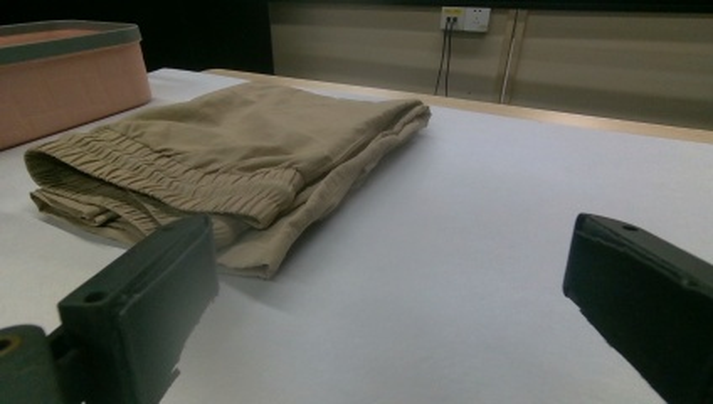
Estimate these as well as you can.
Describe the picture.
Between the dark jaws of a gripper, a folded tan garment with a gathered waistband lies on a white surface near a pink container, with a wall socket behind.
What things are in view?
A folded tan garment, a pink container with a grey rim, a white table, two dark gripper jaws, and a wall socket with cables.
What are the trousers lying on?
A white tabletop
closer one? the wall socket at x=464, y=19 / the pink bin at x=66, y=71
The pink bin
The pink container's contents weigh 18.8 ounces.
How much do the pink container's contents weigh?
They weigh 18.8 ounces.
